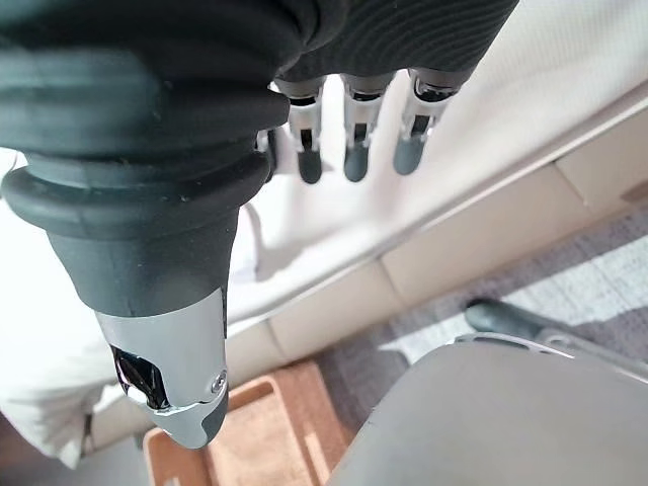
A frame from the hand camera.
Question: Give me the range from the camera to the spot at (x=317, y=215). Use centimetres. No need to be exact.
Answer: 32

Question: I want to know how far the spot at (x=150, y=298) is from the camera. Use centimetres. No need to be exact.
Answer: 6

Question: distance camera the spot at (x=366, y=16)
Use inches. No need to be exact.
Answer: 3

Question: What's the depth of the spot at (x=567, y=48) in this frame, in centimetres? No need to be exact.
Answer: 23

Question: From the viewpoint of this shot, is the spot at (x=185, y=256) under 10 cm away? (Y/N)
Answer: Y

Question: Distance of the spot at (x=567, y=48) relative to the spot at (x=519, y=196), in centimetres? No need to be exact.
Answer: 12

